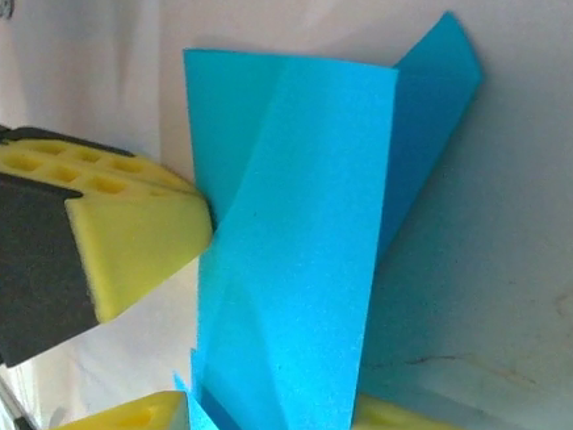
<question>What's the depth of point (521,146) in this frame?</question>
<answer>Maybe 3.2 inches.</answer>
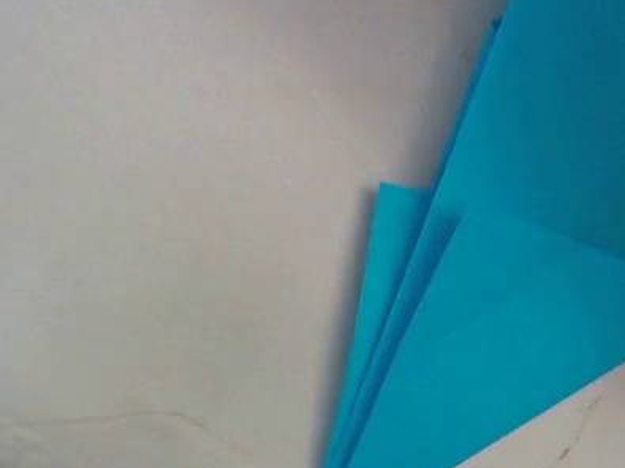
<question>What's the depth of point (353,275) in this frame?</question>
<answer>Maybe 5.8 inches.</answer>
